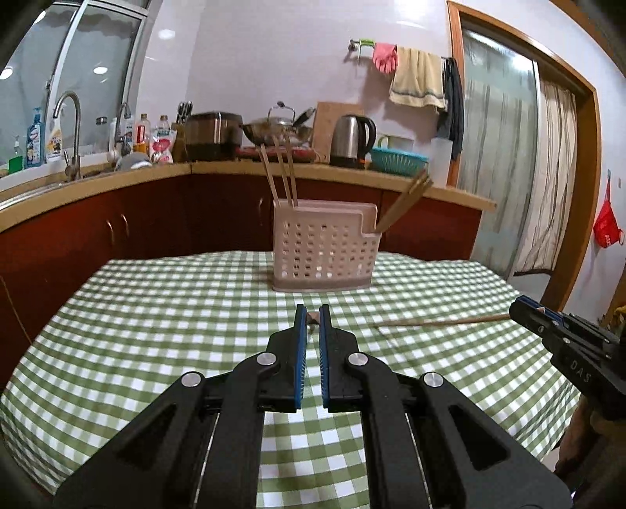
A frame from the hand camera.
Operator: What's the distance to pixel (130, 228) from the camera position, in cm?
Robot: Somewhere near 58.1 centimeters.
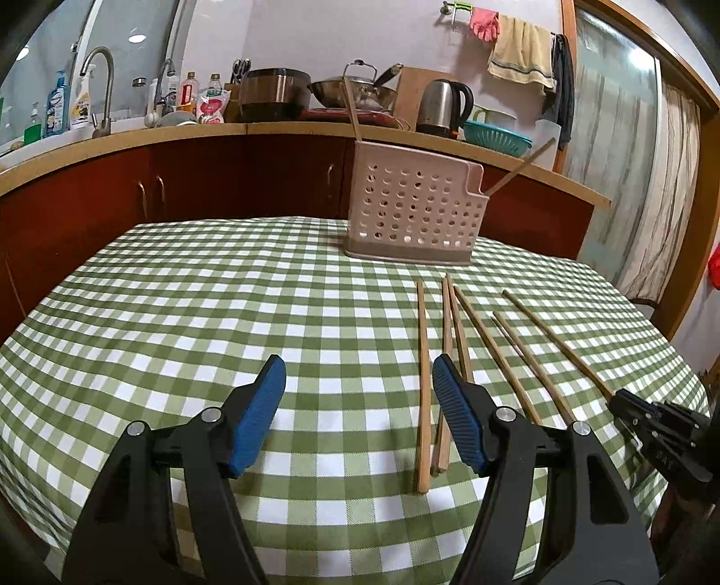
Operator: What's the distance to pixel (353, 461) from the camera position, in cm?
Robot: Somewhere near 13.3 centimeters.
